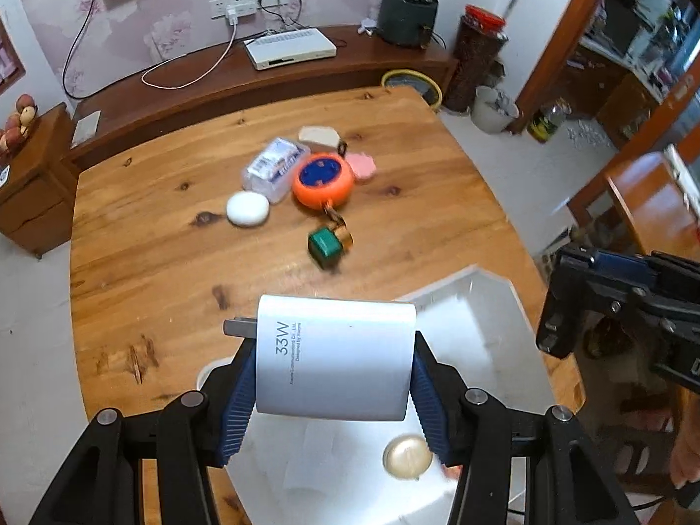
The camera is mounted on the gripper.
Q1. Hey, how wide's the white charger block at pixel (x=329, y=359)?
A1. 5 cm.

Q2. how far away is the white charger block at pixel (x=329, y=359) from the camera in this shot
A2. 10 cm.

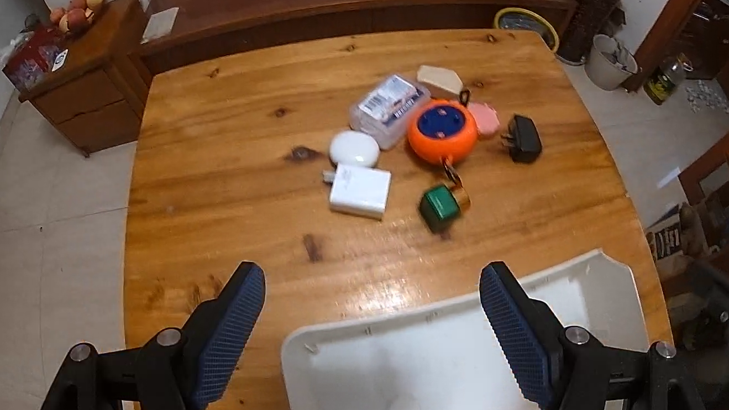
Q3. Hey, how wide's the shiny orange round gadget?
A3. 8 cm.

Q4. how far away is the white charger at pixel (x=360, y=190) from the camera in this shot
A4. 34 cm.

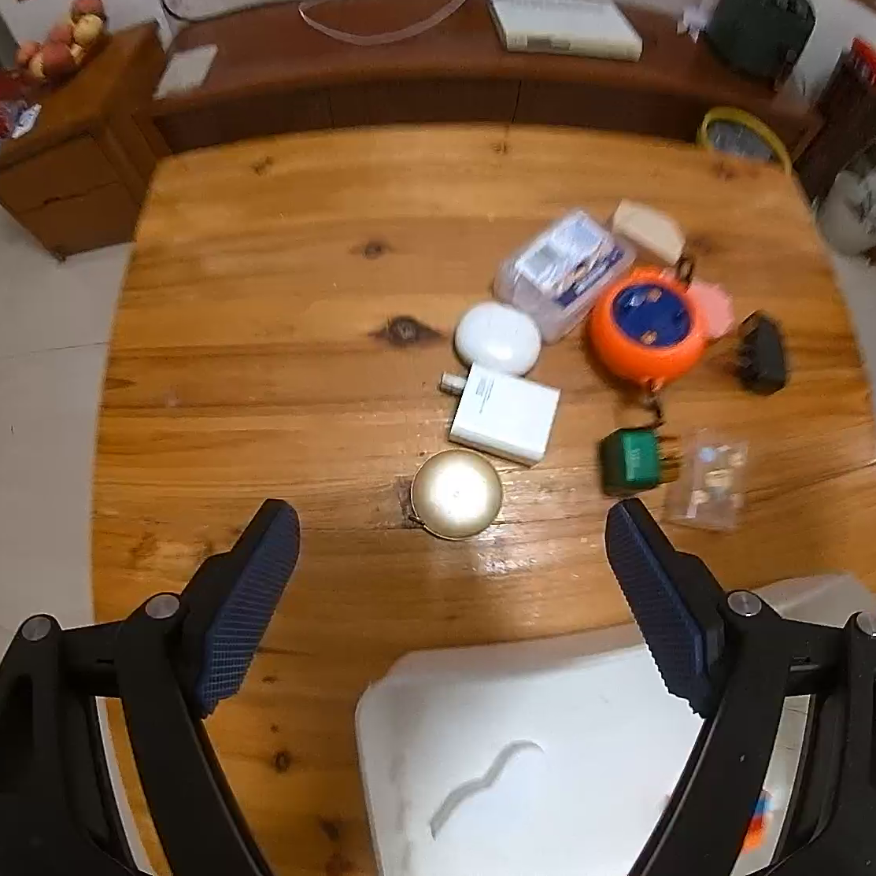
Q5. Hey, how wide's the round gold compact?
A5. 5 cm.

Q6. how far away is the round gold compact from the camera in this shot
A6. 26 cm.

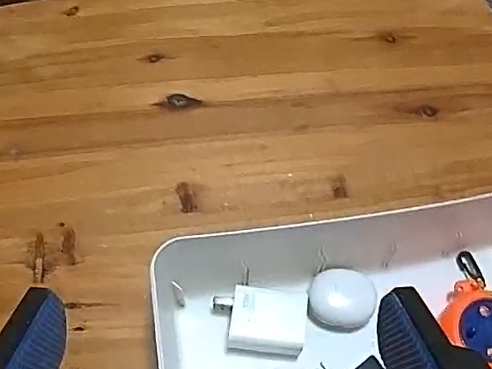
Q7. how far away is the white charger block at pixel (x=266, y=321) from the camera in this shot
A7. 38 cm.

